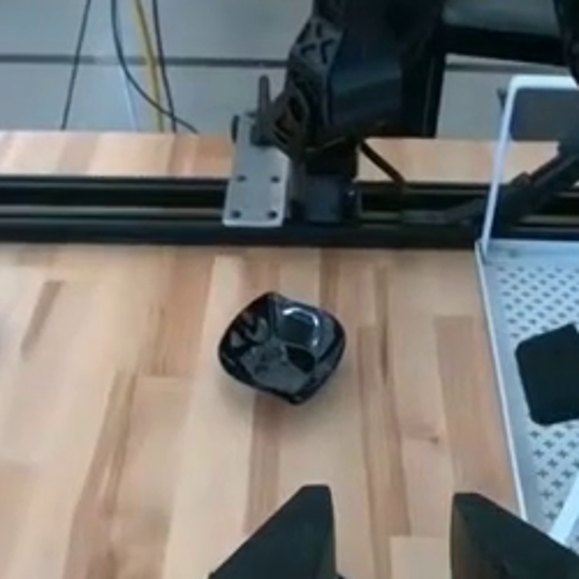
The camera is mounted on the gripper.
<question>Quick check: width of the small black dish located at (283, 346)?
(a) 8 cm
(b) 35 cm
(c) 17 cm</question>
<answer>(a)</answer>
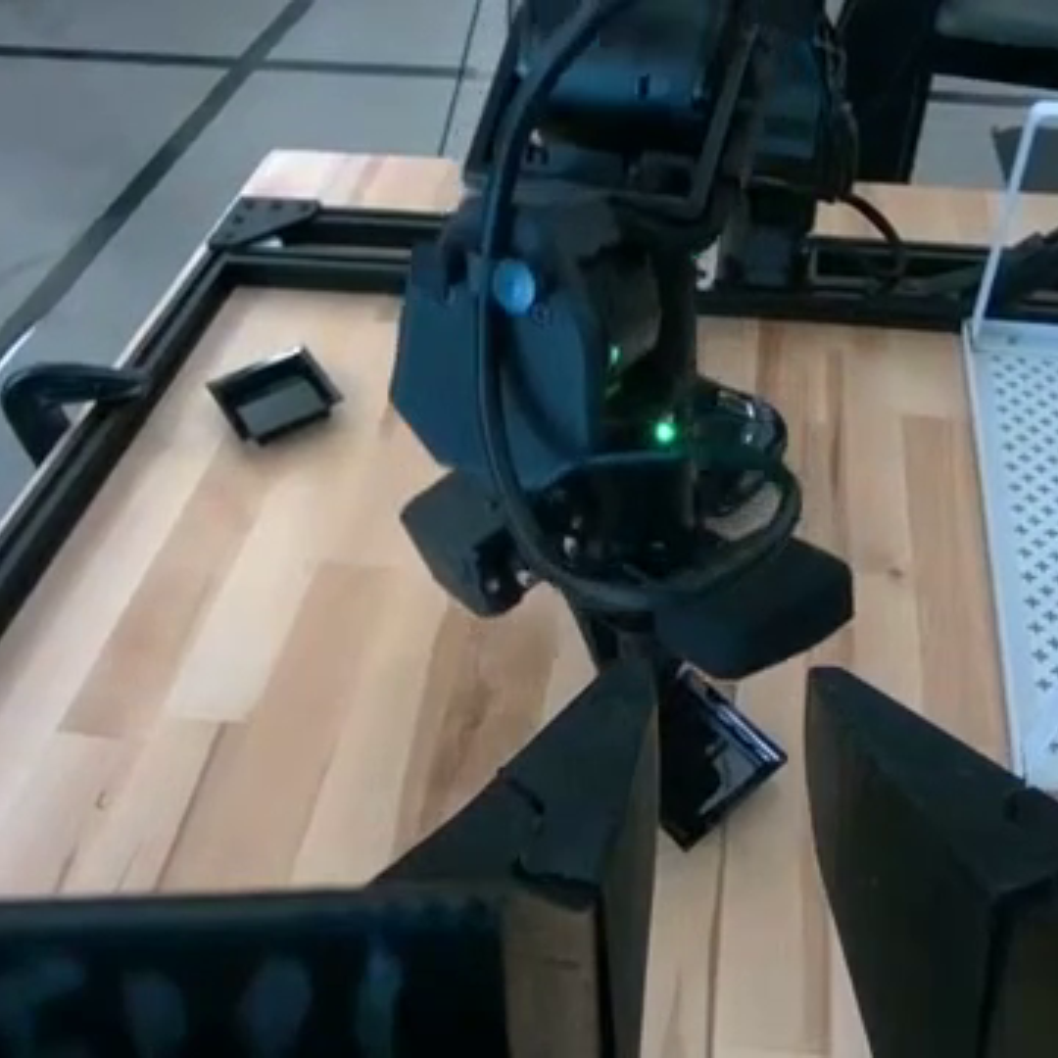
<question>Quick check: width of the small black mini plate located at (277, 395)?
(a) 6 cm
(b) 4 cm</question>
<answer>(a)</answer>
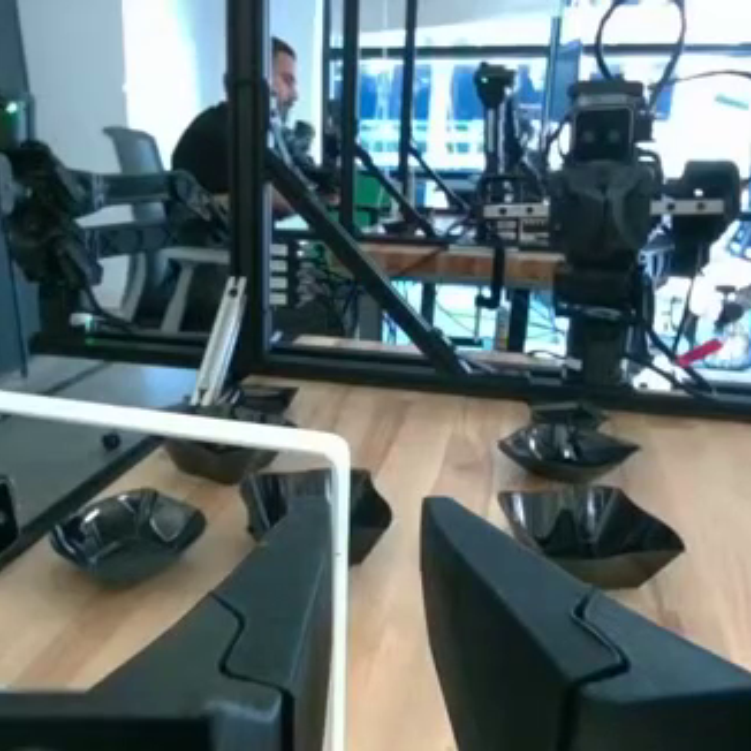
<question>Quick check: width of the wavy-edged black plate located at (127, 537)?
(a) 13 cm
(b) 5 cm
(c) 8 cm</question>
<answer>(c)</answer>
